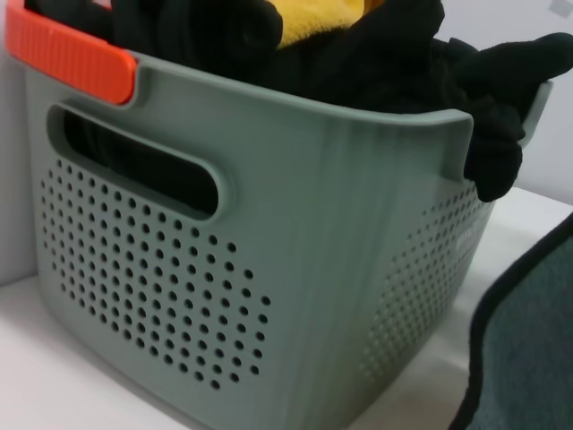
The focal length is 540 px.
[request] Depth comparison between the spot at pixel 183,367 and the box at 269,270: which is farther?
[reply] It's the spot at pixel 183,367.
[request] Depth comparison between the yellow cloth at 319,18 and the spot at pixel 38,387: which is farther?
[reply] It's the spot at pixel 38,387.
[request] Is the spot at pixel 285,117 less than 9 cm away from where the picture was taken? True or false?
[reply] false
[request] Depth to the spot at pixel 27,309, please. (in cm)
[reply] The camera is 37.1 cm from the spot at pixel 27,309.
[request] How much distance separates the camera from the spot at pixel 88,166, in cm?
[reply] Approximately 28.0 cm.
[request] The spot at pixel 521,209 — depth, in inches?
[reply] Looks like 29.1 in.
